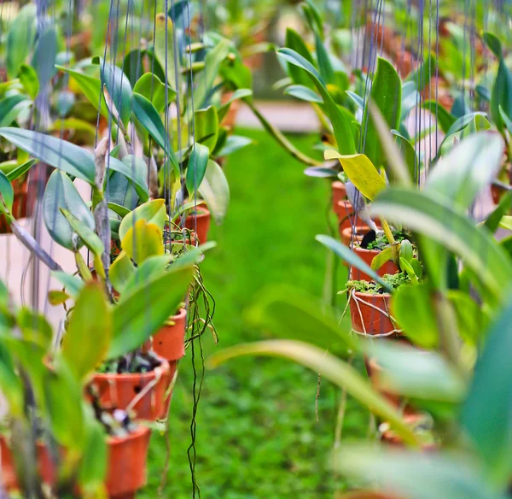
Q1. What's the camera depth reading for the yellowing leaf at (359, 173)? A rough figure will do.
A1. 7 ft

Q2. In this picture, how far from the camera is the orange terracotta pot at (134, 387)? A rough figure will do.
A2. 5 ft

